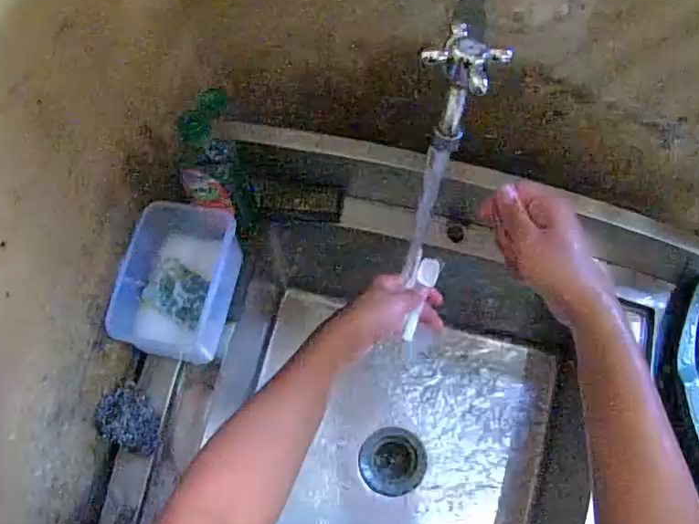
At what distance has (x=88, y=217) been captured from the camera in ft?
1.68

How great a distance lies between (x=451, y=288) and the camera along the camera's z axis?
3.074 ft

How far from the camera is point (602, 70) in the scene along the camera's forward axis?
1.725 ft

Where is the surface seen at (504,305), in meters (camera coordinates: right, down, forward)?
(0.259, 0.067, 0.917)

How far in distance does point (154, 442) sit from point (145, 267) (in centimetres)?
21.0

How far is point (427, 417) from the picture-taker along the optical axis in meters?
0.85

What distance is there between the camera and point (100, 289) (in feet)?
1.82

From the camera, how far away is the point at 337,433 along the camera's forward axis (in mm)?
837

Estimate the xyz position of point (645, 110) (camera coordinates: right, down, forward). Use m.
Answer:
(0.326, -0.182, 0.548)

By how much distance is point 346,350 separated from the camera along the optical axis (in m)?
0.55

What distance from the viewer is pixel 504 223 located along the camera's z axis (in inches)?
17.37

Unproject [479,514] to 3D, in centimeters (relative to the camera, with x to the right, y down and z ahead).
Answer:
(20.7, 38.1, 78.7)

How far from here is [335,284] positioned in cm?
95.4
